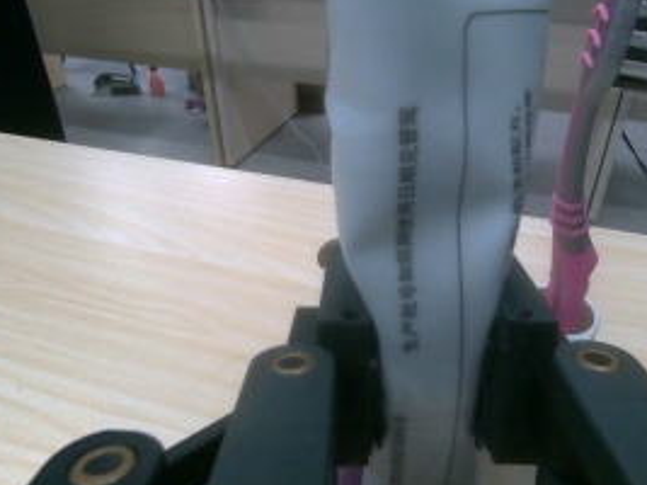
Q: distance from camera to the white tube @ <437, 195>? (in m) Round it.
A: about 0.07 meters
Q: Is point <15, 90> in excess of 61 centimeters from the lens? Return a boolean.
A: true
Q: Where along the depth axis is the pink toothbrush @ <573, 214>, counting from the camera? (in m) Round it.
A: about 0.12 meters
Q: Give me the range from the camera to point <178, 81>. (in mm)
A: about 2481 millimeters
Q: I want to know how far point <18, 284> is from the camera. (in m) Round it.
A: about 0.32 meters
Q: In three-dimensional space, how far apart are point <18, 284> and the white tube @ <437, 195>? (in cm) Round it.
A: about 31 centimeters
